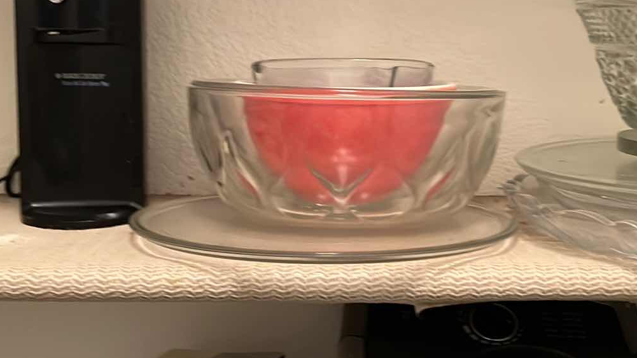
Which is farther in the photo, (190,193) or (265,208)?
(190,193)

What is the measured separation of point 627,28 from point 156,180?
1.55 ft

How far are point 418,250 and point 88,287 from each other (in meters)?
0.22

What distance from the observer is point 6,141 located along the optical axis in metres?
0.81

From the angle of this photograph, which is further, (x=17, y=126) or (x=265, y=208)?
(x=17, y=126)

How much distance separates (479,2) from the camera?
31.3 inches

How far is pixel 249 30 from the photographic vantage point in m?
0.80

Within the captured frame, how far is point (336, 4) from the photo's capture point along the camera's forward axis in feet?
2.61

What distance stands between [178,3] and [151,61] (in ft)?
0.21

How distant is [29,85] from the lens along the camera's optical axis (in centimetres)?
65

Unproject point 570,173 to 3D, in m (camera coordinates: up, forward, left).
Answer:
(0.00, 0.59, -0.19)

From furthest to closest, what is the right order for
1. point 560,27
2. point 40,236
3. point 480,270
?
point 560,27 > point 40,236 > point 480,270

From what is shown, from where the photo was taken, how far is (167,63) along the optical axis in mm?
804

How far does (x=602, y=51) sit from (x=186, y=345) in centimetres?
51

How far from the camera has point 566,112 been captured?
0.81 metres

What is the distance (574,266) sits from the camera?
542mm

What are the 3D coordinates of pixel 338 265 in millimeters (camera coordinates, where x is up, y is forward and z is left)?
(-58, 535, -14)

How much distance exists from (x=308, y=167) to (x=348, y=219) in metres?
0.05

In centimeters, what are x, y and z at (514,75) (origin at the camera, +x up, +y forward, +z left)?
(11, 80, -20)

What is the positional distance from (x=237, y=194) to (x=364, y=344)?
0.22 metres

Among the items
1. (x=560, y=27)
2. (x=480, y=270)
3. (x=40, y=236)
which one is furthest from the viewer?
(x=560, y=27)

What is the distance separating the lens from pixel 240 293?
536 millimetres

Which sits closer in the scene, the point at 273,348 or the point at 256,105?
the point at 256,105
